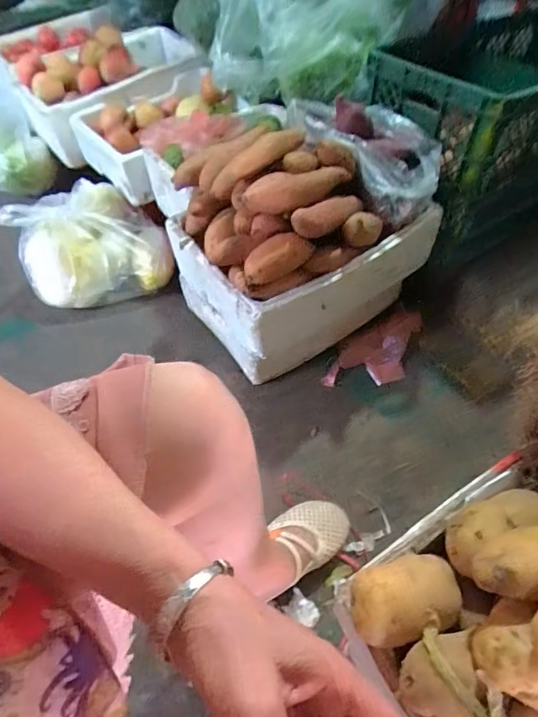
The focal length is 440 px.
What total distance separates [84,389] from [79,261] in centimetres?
75.1

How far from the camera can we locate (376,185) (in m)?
0.770

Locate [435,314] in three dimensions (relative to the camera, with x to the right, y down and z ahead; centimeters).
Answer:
(39.8, -10.6, 104.4)

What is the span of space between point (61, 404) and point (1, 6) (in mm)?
2548

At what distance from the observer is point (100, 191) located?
1126 millimetres

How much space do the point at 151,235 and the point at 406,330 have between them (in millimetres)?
673

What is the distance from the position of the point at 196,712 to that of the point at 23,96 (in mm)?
1522

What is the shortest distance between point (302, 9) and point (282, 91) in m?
0.196

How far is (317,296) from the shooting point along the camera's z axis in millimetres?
757

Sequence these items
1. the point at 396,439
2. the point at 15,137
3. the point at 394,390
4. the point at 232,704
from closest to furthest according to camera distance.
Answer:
the point at 232,704, the point at 396,439, the point at 394,390, the point at 15,137

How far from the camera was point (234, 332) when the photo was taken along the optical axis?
2.881 feet

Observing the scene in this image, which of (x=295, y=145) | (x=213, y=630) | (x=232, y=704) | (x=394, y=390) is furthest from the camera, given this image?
(x=394, y=390)

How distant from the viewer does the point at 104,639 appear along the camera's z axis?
0.294m

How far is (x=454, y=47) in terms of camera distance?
1037 mm

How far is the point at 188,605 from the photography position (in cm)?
22.9

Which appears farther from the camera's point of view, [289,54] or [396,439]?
[289,54]

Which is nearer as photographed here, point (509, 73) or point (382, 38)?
point (382, 38)

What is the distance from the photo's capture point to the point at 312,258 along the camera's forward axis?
0.719 m

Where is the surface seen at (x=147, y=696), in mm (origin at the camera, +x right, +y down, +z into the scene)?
(-166, 462, 599)

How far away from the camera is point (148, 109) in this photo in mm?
1210

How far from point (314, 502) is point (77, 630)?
20.30 inches

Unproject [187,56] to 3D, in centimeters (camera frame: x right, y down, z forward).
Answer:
(-25.5, -95.0, 137.7)

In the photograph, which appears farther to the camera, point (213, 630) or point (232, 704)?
point (213, 630)
